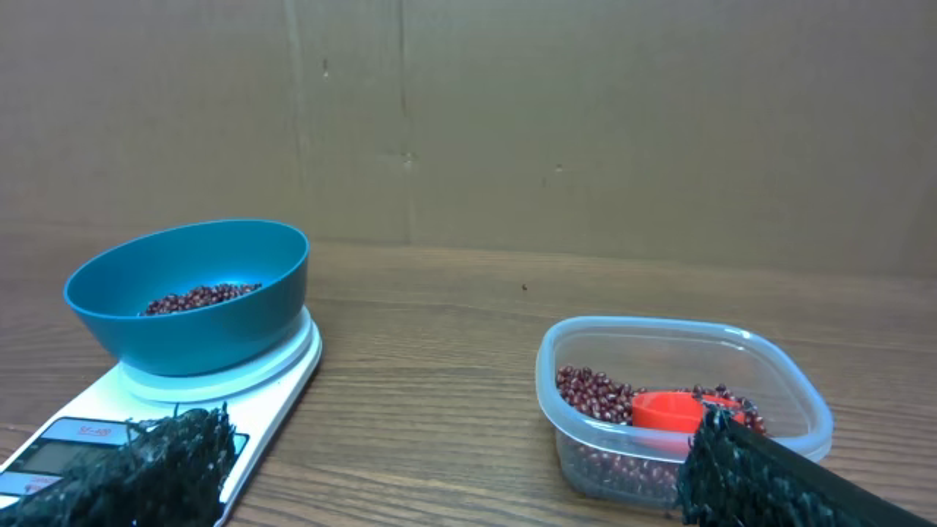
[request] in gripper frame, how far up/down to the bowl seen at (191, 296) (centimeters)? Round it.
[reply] down: 12
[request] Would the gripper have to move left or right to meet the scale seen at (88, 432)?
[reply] left
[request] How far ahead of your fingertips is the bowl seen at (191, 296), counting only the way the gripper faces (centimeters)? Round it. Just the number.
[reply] 28
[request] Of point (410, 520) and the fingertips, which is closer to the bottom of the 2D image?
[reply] Point (410, 520).
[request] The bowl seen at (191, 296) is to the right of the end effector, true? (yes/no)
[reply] No.
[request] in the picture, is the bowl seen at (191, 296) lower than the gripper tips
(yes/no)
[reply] No.
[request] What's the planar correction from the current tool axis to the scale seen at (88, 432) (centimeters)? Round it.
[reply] left: 25, down: 16
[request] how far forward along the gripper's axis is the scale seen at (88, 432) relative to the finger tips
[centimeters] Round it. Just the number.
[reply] 16
